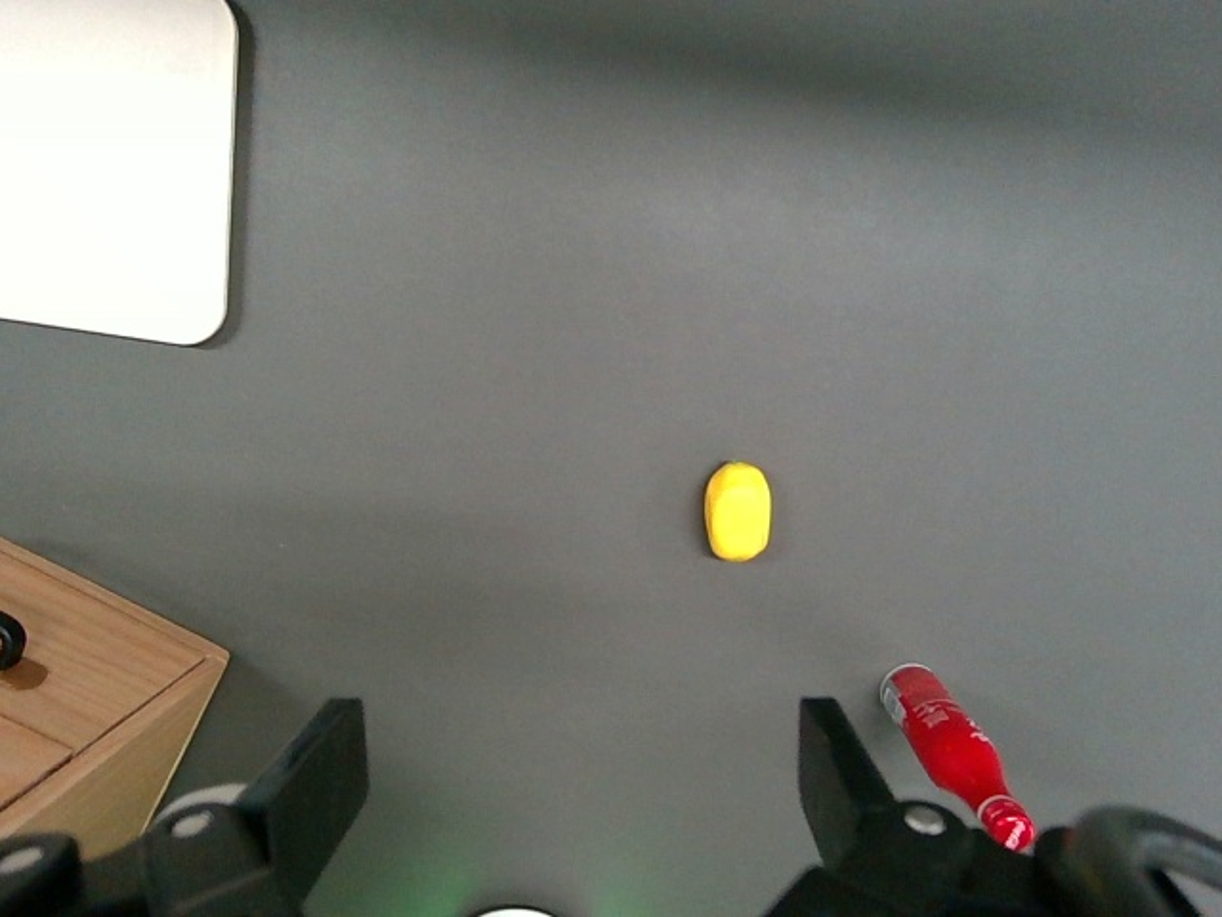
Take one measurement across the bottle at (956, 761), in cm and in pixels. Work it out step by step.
Actual size ≈ 4.8 cm
Opposite edges: (934, 780), (986, 737)
Size in the image = √((986 − 934)² + (780 − 737)²) = 67 px
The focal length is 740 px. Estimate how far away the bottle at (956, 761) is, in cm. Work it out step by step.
Depth = focal length × actual size ÷ size in the image = 740 × 4.8 ÷ 67 = 53.0 cm
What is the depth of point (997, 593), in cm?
62.7
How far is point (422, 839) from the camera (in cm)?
67.0
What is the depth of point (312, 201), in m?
0.566
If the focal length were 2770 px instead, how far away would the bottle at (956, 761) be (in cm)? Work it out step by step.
Depth = focal length × actual size ÷ size in the image = 2770 × 4.8 ÷ 67 = 198.4 cm
